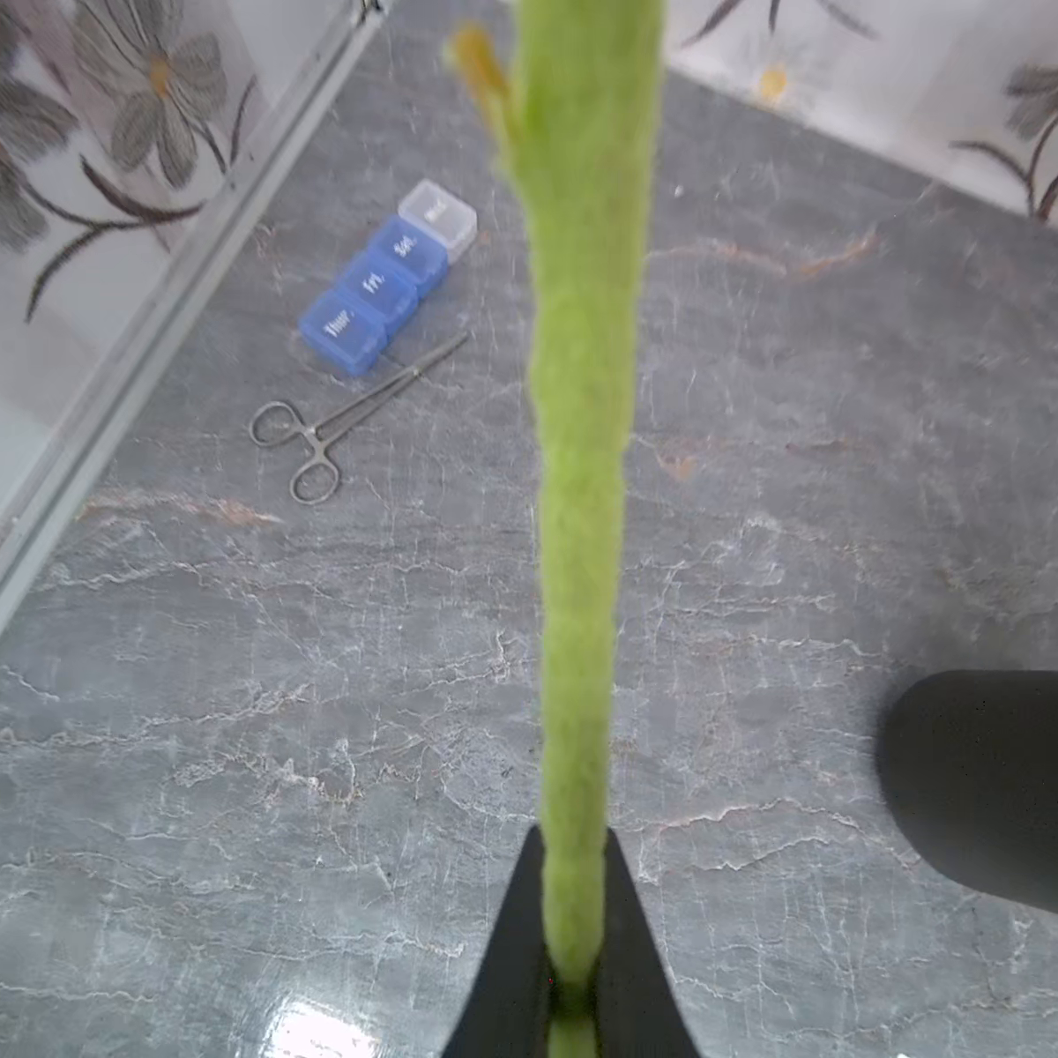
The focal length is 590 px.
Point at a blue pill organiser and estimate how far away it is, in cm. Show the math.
Pixel: (348, 324)
Opposite edges: (324, 356), (454, 196)
Apparent size = √((454 − 324)² + (356 − 196)²) = 206 px
Real size ≈ 11.7 cm
Distance = focal length × real size / apparent size = 590 × 11.7 / 206 = 33.5 cm
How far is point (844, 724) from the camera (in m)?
0.307
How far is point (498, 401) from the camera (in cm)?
33.1
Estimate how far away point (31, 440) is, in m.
0.325
